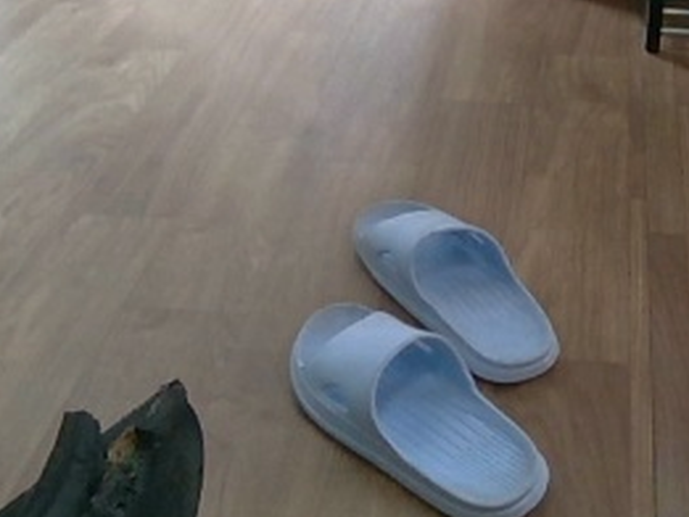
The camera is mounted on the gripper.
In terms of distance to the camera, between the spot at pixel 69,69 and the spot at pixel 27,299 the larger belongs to the spot at pixel 69,69.
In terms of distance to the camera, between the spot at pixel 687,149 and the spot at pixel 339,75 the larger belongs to the spot at pixel 339,75.
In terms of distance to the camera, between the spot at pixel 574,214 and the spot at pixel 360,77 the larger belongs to the spot at pixel 360,77.
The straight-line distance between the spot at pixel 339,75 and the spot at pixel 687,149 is 42 centimetres.
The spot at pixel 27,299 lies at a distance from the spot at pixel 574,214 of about 49 centimetres.
